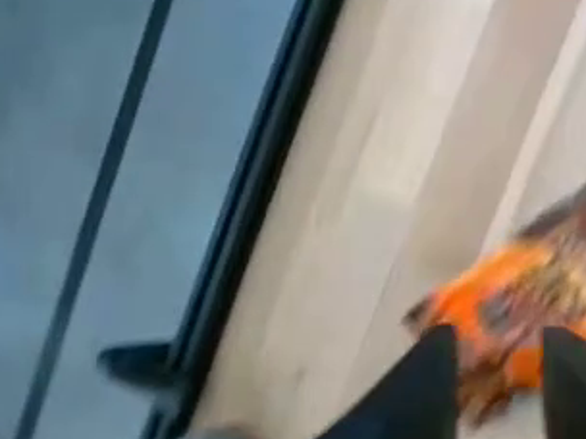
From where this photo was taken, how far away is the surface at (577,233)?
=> 29.4 cm
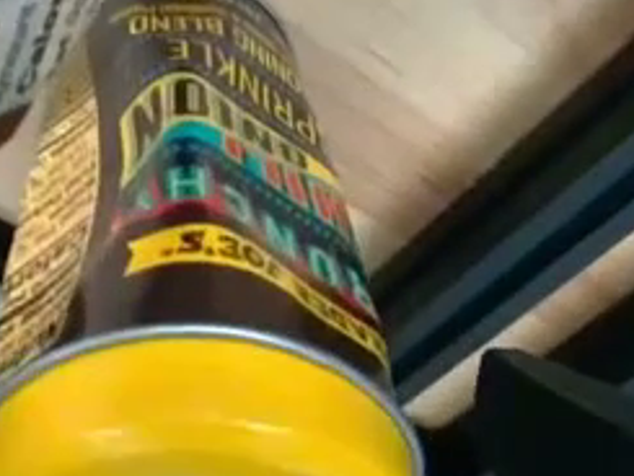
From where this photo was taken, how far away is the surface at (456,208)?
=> 19.5 cm
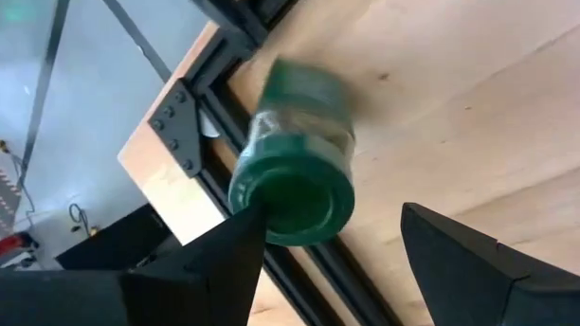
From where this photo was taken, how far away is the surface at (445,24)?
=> 14.9 cm
